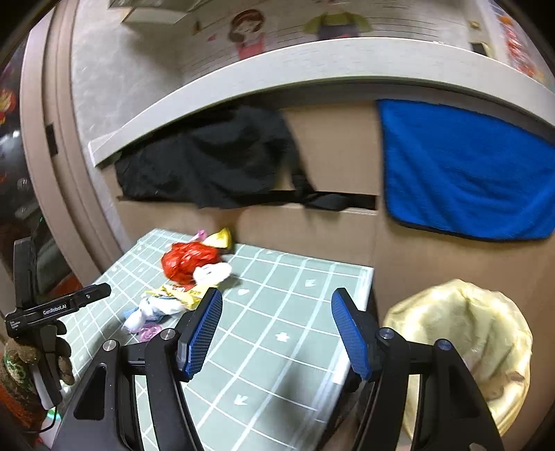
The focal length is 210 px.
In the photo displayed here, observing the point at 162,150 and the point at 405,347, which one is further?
the point at 162,150

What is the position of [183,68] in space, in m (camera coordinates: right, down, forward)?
(-0.504, -0.907, 0.812)

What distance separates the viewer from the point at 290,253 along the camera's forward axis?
39.2cm

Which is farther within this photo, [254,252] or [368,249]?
[254,252]

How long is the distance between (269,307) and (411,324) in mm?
198

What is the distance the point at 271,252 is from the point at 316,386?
10.02 inches

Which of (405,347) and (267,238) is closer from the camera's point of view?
(405,347)

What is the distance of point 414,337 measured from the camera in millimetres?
197

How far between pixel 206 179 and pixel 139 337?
303 mm

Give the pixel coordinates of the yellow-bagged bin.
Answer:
(461, 332)

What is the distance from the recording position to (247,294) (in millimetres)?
324

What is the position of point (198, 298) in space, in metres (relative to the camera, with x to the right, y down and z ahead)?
(-0.112, 0.092, 0.284)

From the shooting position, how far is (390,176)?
0.766ft

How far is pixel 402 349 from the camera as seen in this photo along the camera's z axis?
2.44 inches

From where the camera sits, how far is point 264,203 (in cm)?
36.7

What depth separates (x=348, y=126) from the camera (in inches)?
9.23

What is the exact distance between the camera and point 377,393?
0.045 metres

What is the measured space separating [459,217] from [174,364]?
0.327 m
